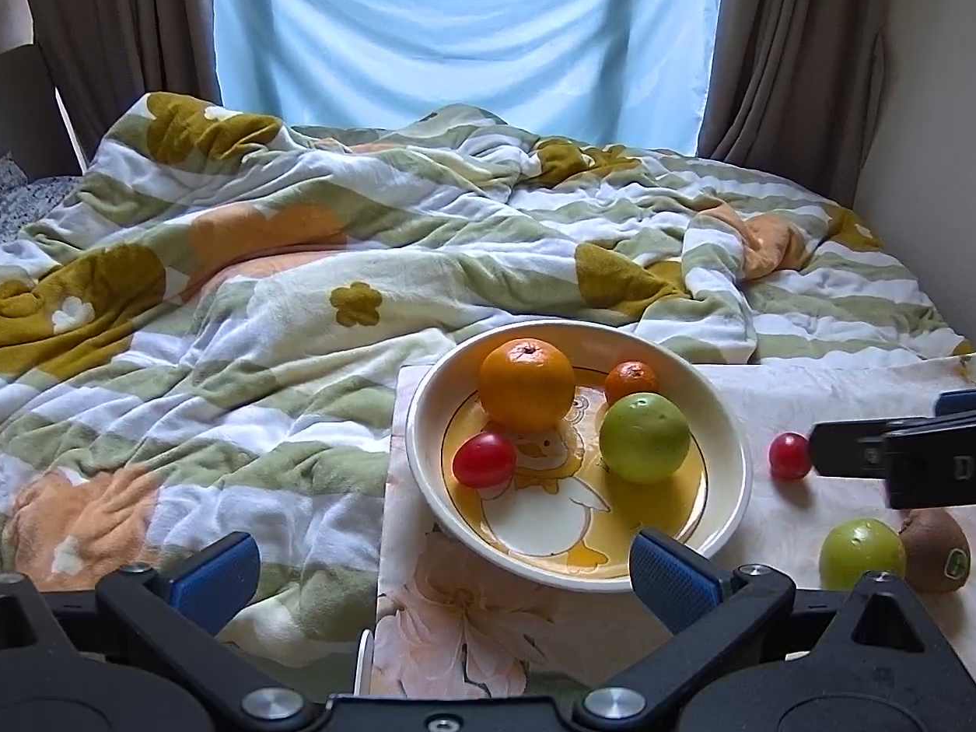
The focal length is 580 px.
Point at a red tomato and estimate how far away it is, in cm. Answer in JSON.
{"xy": [483, 461], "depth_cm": 30.6}
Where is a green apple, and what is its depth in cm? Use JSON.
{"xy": [643, 437], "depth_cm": 29.2}
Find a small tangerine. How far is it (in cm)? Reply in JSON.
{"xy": [631, 381], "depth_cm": 34.1}
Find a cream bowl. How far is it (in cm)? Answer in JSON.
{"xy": [424, 437], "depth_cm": 31.8}
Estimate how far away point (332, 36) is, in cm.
123.2
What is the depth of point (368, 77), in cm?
130.8
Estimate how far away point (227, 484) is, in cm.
53.9
